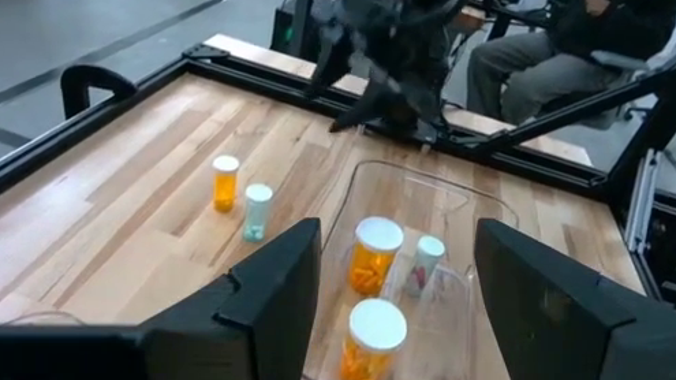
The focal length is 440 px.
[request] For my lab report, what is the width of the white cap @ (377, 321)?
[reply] About 4.3 cm
